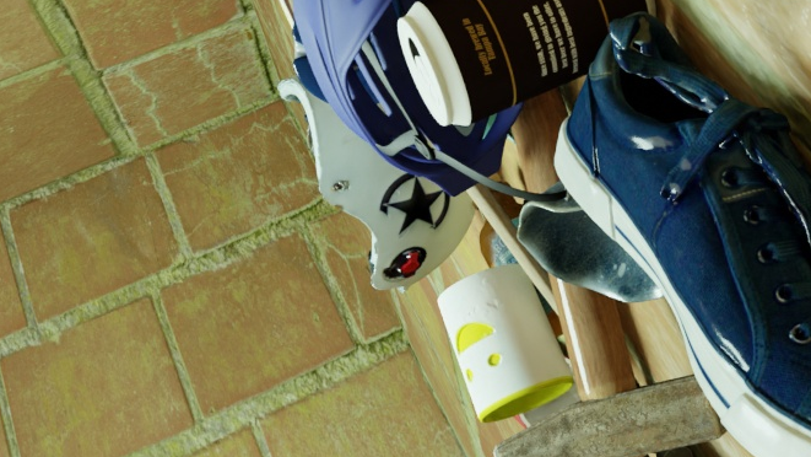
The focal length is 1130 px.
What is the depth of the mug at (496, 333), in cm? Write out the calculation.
Edges: (479, 271), (529, 411)
Actual size ≈ 12.2 cm
Size in the image = sqrt((529 - 479)^2 + (411 - 271)^2) = 149 px
Distance = focal length * actual size / size in the image = 1130 * 12.2 / 149 = 92.5 cm
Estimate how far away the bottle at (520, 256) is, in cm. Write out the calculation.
Edges: (473, 186), (563, 318)
Actual size ≈ 14.4 cm
Size in the image = sqrt((563 - 473)^2 + (318 - 186)^2) = 160 px
Distance = focal length * actual size / size in the image = 1130 * 14.4 / 160 = 101.7 cm
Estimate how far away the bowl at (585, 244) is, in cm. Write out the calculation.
Edges: (524, 204), (627, 302)
Actual size ≈ 9.1 cm
Size in the image = sqrt((627 - 524)^2 + (302 - 204)^2) = 142 px
Distance = focal length * actual size / size in the image = 1130 * 9.1 / 142 = 72.4 cm
